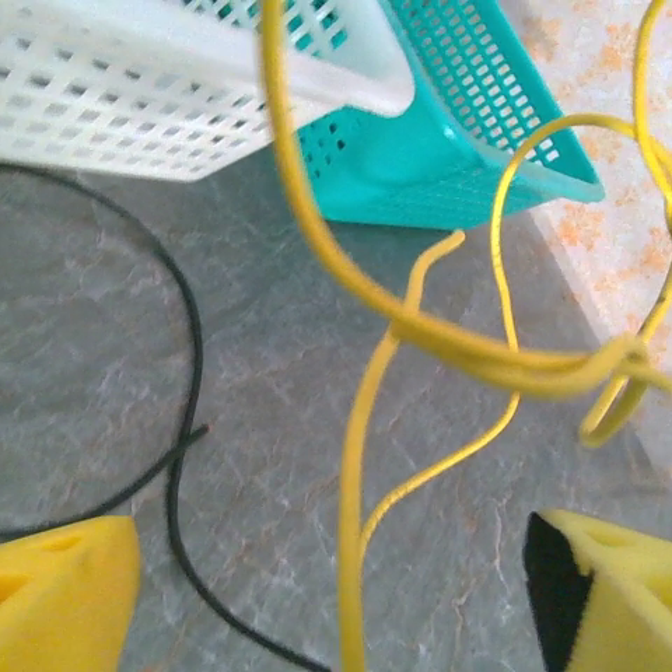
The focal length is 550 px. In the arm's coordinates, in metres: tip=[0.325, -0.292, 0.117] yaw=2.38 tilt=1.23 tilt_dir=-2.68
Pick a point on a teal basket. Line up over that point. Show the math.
Teal basket: pixel (422, 168)
Where the gripper would land: (82, 620)
Offset right in the image ≈ 0.076 m
Offset up in the image ≈ 0.191 m
Image right, in the arm's axes = (cos(yaw), sin(yaw)) = (cos(2.38), sin(2.38)) = (-0.724, 0.690)
Image up, in the arm's axes = (-sin(yaw), cos(yaw)) = (-0.690, -0.724)
Move = offset right × image right + offset up × image up = 0.076 × (-0.724, 0.690) + 0.191 × (-0.690, -0.724) = (-0.187, -0.086) m
New position = tip + move = (0.325, -0.292) + (-0.187, -0.086) = (0.138, -0.378) m
Distance to move = √((-0.187)² + (-0.086)²) = 0.206 m
Lined up to begin with (within 0.02 m)? 0.206 ≥ 0.02, so no
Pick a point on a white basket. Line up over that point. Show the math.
White basket: pixel (132, 87)
Where the gripper would land: (82, 620)
Offset right in the image ≈ -0.050 m (measured parallel to the ground, though from here the point appears right of the landing spot)
Offset up in the image ≈ 0.126 m
Image right, in the arm's axes = (cos(yaw), sin(yaw)) = (cos(2.38), sin(2.38)) = (-0.724, 0.690)
Image up, in the arm's axes = (-sin(yaw), cos(yaw)) = (-0.690, -0.724)
Move = offset right × image right + offset up × image up = -0.050 × (-0.724, 0.690) + 0.126 × (-0.690, -0.724) = (-0.051, -0.126) m
New position = tip + move = (0.325, -0.292) + (-0.051, -0.126) = (0.274, -0.418) m
Distance to move = √((-0.051)² + (-0.126)²) = 0.136 m
Lined up to begin with (within 0.02 m)? 0.136 ≥ 0.02, so no
